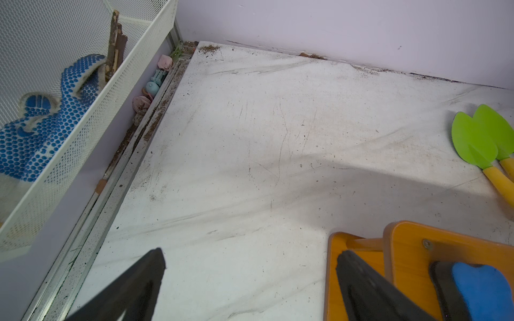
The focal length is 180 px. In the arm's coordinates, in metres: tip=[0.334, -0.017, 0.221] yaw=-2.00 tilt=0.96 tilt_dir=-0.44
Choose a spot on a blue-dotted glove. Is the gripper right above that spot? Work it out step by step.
Blue-dotted glove: pixel (41, 133)
Spot straight below the gripper: (251, 260)
Error right in the picture ~ -0.238 m
Error up in the picture ~ 0.118 m
Picture right, in the arm's axes = (cos(yaw), sin(yaw)) = (cos(-2.00), sin(-2.00)) = (-0.416, -0.909)
Picture up, in the arm's axes = (-sin(yaw), cos(yaw)) = (0.909, -0.416)
Move = error right * picture right + error up * picture up = -0.238 * (-0.416, -0.909) + 0.118 * (0.909, -0.416) = (0.206, 0.167) m
Target = tip + move = (0.334, -0.017) + (0.206, 0.167) = (0.540, 0.150) m
Distance to move = sqrt(0.206**2 + 0.167**2) = 0.265 m
Lined up (within 0.02 m)? 0.265 >= 0.02, so no
